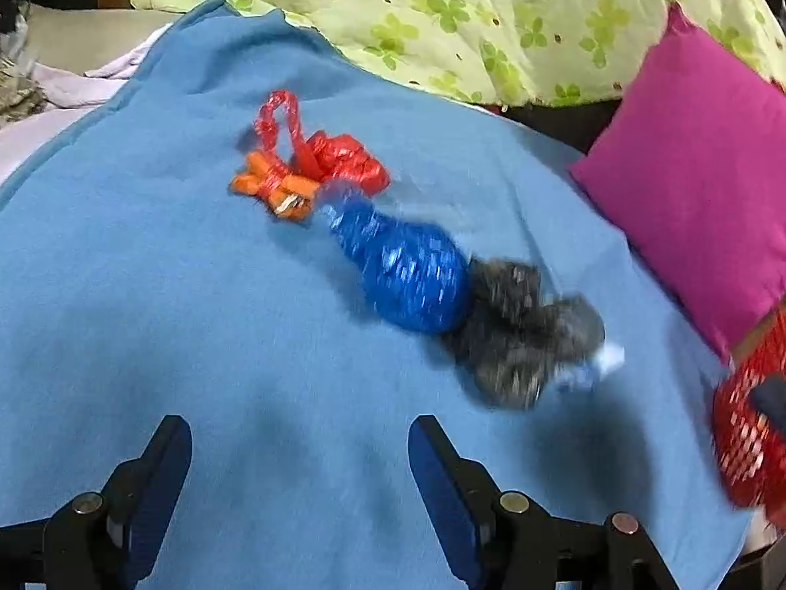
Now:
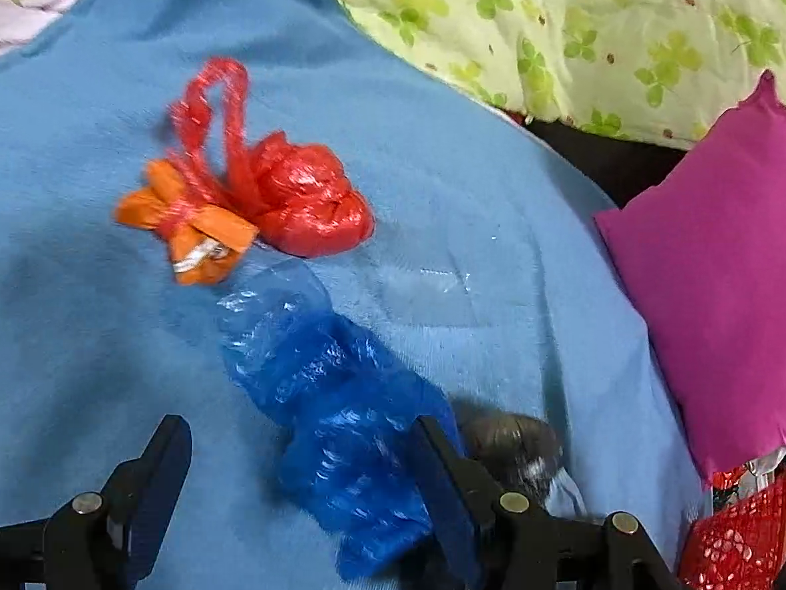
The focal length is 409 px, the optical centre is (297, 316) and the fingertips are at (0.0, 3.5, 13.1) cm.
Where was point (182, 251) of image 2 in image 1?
[278, 201]
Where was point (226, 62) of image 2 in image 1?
[283, 92]
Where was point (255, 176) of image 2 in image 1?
[314, 154]
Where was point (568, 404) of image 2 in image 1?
[553, 274]
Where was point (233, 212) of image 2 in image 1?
[304, 176]
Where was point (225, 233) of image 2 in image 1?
[302, 189]
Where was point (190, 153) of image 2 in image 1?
[269, 150]
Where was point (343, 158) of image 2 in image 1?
[362, 142]
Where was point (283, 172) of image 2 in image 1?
[329, 151]
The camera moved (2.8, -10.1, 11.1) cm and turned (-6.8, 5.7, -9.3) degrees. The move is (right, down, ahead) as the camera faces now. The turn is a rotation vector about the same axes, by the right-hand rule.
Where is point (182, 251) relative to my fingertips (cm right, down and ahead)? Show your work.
Same point in image 1: (278, 201)
Lens distortion: small
Without the rotation = (278, 201) rotated by (6.8, -5.7, 9.3) degrees = (259, 141)
Shift in y = 141 - 251 = -110 px
Pixels from centre = 141 - 316 = -175 px
Depth = (focal length * move down - pixels from centre * move ahead) / shift = (409 * (-10.1) - (-175) * 11.1) / (-110) = (-4130.9 - (-1942.5)) / (-110) = -2188.4 / (-110) = 19.9 cm
Right of the camera: about -5.8 cm
Down from the camera: about -3.3 cm
Offset = (right, down, depth) - fingertips = (-5.8, -3.3, 19.9) - (0.0, 3.5, 13.1) = (-5.8, -6.8, 6.8) cm
Between the fingers? no
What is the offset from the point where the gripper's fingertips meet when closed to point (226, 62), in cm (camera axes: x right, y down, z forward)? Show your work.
Same point in image 1: (283, 92)
Lens distortion: too large to triangulate
Depth: about 17.9 cm
Right of the camera: about -3.6 cm
Down from the camera: about -13.1 cm
Offset = (right, down, depth) - fingertips = (-3.6, -13.1, 17.9) - (0.0, 3.5, 13.1) = (-3.6, -16.6, 4.8) cm
Between the fingers? no
